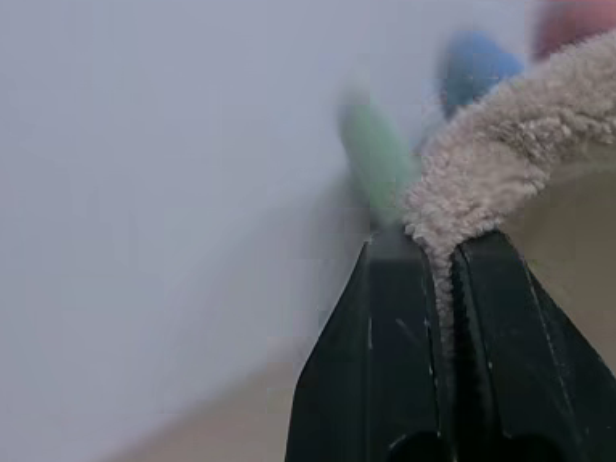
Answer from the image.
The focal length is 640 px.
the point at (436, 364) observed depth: 3 inches
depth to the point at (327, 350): 3 inches
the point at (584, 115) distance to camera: 3 inches
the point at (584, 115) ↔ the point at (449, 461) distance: 2 inches
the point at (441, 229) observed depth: 3 inches
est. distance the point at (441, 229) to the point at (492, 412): 1 inch
